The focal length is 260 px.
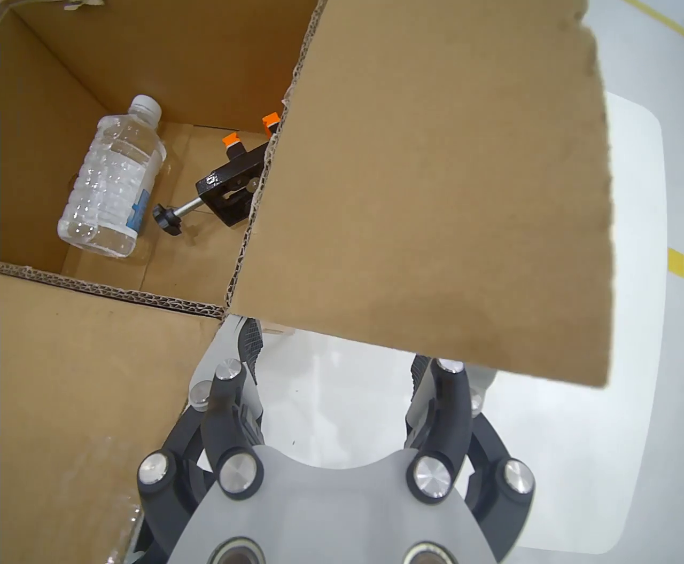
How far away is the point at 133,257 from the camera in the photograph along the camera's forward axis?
0.972 ft

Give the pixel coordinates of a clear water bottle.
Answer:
(110,186)

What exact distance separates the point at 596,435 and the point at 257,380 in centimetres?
37.4

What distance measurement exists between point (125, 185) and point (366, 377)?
0.326m

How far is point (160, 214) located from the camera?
0.258m

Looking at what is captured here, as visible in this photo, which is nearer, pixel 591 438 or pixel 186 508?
pixel 186 508

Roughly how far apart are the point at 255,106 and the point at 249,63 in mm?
55

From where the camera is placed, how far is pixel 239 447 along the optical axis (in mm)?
66

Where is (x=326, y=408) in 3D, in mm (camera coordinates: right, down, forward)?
(-13, 130, 273)

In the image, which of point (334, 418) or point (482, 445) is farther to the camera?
point (334, 418)

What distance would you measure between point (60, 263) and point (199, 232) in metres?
0.173

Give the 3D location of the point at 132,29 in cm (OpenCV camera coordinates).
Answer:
(-17.8, -22.1, 19.3)

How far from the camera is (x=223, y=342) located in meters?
0.099

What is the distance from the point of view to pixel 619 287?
0.959ft

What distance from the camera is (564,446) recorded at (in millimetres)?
265

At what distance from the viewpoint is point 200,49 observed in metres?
0.208

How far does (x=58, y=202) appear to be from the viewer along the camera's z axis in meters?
0.268
